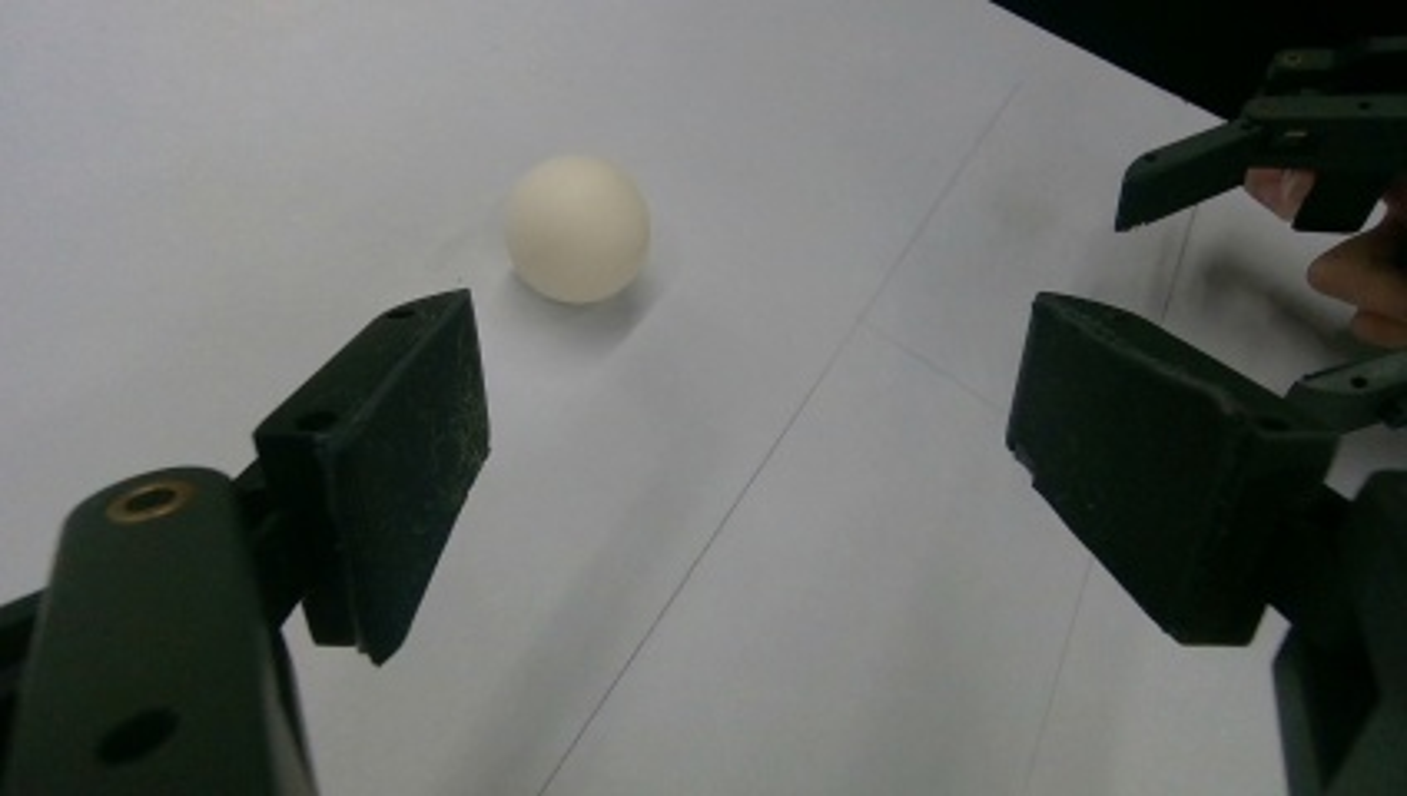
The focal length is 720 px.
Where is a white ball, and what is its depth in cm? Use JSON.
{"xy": [579, 217], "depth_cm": 18.1}
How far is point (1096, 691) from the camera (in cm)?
18.1
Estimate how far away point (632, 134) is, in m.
0.256
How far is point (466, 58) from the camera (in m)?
0.259
